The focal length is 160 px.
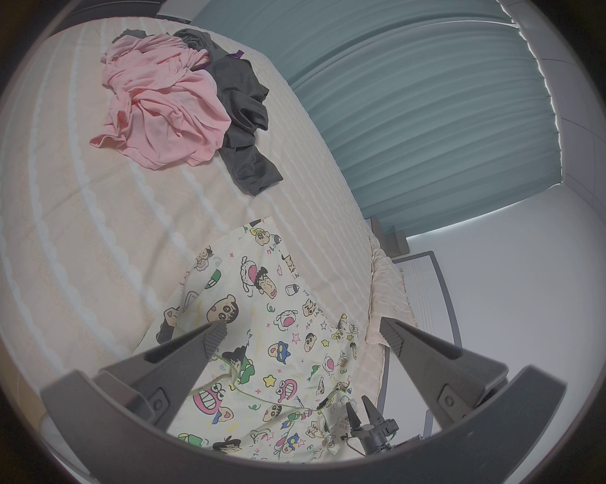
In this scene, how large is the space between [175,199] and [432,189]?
1.70 metres

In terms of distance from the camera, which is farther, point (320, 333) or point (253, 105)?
point (320, 333)

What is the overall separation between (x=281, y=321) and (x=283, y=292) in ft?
0.19

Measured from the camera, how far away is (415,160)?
1082 mm

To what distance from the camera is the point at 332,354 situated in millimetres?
381

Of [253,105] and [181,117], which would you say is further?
[253,105]

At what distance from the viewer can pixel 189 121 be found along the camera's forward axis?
0.20m

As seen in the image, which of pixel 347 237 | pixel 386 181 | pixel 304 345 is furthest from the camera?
pixel 386 181

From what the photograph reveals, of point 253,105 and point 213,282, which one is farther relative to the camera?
point 253,105

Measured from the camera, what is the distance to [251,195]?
330mm

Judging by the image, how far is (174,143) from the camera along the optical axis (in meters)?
0.19

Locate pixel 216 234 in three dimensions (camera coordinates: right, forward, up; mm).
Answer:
(-137, 245, 12)

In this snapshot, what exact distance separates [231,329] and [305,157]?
64.9 centimetres

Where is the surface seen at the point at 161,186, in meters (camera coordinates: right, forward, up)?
(-0.206, 0.187, 0.082)

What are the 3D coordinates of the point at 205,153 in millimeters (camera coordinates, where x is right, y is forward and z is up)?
(-171, 244, 157)

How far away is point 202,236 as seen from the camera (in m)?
0.22

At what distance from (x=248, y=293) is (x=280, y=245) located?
127mm

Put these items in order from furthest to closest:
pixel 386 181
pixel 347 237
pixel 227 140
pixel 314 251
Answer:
pixel 386 181 > pixel 347 237 > pixel 314 251 > pixel 227 140

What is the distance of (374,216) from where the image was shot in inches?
61.13

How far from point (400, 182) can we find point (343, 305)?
1.25 meters

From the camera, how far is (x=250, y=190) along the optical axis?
1.017 feet

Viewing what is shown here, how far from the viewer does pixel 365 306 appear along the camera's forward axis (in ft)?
2.24

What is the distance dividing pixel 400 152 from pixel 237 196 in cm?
136.5
